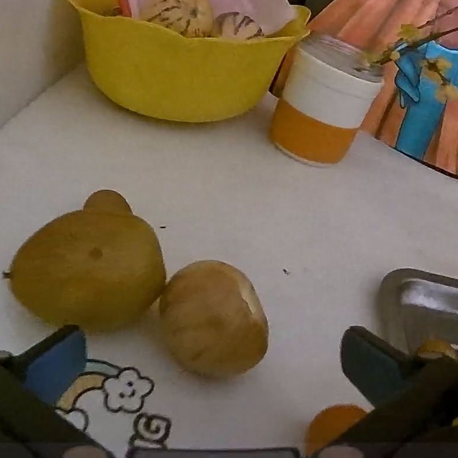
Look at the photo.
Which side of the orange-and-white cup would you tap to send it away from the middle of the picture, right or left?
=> Left
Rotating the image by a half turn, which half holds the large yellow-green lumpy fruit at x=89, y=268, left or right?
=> Right
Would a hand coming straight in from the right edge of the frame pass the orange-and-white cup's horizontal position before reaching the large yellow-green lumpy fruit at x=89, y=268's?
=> Yes
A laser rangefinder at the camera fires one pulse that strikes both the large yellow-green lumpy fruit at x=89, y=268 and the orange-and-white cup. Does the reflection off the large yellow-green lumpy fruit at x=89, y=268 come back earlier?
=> Yes
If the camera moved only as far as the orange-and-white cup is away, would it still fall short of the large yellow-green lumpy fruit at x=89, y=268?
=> No
